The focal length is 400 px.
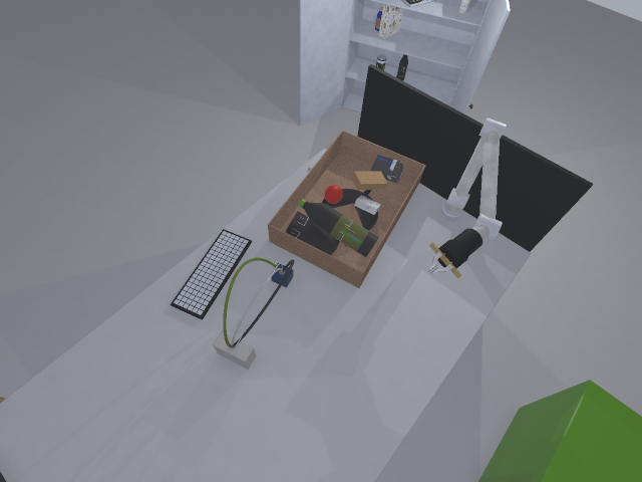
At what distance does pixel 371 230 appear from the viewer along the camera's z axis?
5.308 ft

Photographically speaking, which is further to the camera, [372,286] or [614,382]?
[614,382]

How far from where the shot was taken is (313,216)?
1422 mm

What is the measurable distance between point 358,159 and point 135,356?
1215 mm

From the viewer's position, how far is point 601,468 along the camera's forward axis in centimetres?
133.2

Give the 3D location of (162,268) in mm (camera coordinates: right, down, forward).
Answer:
(-932, 162, 2314)

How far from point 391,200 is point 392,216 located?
0.283ft

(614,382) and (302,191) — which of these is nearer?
(302,191)

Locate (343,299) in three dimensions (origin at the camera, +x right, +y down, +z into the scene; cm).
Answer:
(8.3, 21.5, 144.9)

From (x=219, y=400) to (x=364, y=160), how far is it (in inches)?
46.12

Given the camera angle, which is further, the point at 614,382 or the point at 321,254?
the point at 614,382

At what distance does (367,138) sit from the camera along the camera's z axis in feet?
6.734

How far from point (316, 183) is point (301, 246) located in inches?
15.57

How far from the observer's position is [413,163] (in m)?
1.688

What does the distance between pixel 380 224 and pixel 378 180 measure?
0.182 meters

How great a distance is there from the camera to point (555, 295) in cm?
233.2

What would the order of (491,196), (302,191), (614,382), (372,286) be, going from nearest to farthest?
(491,196), (372,286), (302,191), (614,382)

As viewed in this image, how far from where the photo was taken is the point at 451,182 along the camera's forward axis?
1853 millimetres

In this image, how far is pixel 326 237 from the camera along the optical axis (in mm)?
1490

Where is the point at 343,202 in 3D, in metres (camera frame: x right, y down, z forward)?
(0.096, -0.165, 1.685)

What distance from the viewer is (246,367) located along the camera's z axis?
127.6cm

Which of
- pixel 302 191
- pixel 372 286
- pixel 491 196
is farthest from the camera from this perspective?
pixel 302 191

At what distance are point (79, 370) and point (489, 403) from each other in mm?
1818
